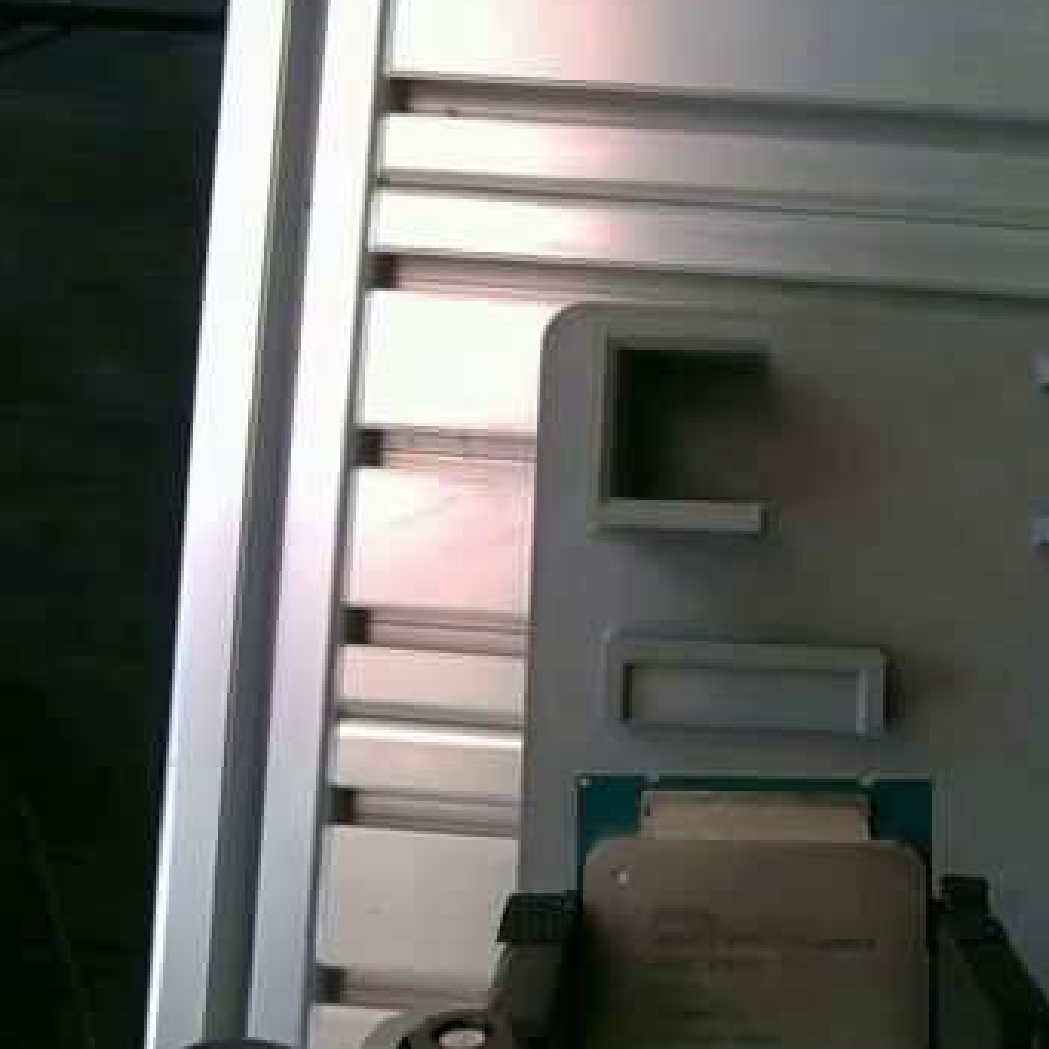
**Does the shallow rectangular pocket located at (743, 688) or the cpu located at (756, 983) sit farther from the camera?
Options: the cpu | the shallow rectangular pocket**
the shallow rectangular pocket

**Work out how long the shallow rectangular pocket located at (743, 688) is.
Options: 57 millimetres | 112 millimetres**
57 millimetres

